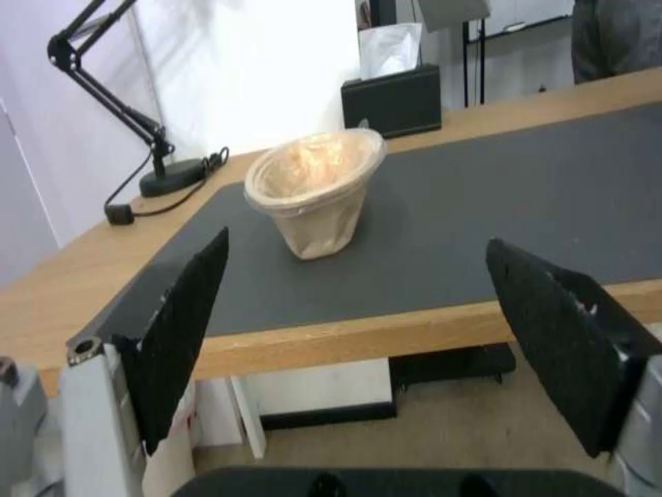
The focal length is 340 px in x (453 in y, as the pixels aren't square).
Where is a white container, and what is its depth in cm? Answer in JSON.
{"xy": [279, 183], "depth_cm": 40.2}
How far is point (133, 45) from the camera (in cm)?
80.8
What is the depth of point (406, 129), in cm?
68.3
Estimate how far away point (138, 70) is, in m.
0.826
